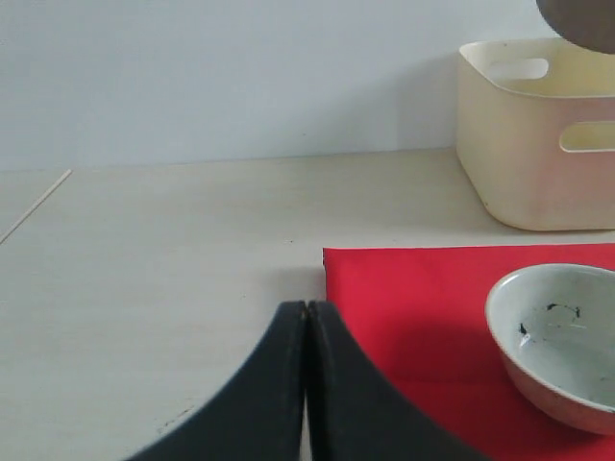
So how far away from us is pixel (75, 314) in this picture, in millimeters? around 423 mm
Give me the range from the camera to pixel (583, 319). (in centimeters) around 32.9 cm
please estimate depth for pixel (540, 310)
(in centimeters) around 33.6 cm
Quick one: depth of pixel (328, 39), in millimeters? around 598 mm
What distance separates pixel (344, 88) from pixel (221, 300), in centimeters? around 34.2 cm
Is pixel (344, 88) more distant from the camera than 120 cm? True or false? false
